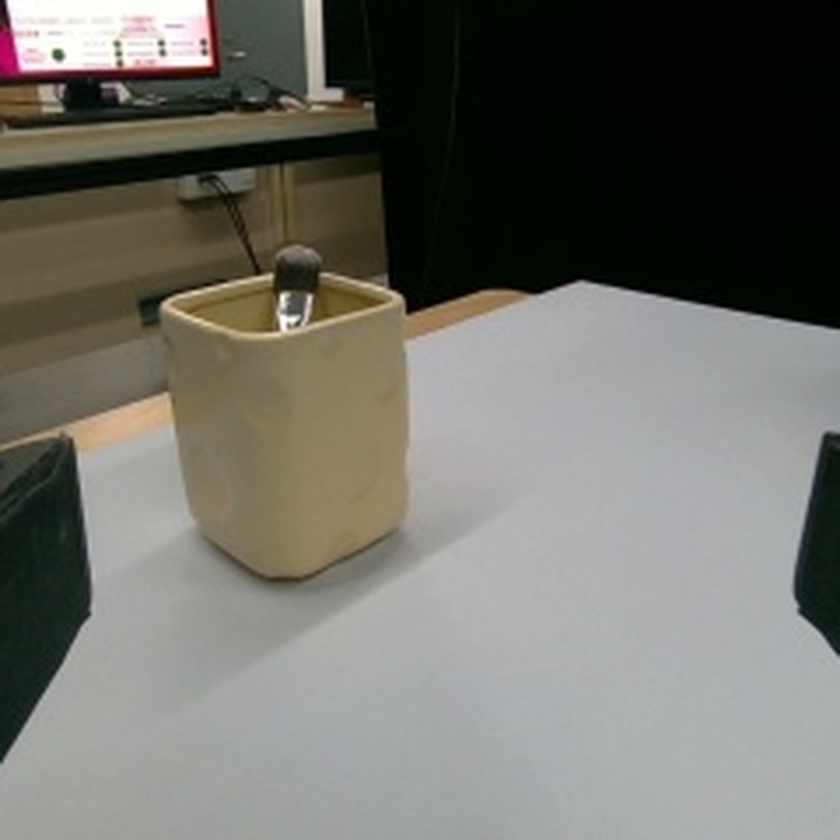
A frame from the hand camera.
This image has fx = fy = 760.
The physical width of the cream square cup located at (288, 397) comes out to 10 cm.
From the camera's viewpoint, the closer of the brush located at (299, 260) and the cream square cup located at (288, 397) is the cream square cup.
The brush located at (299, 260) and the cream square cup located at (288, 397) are 9 cm apart.
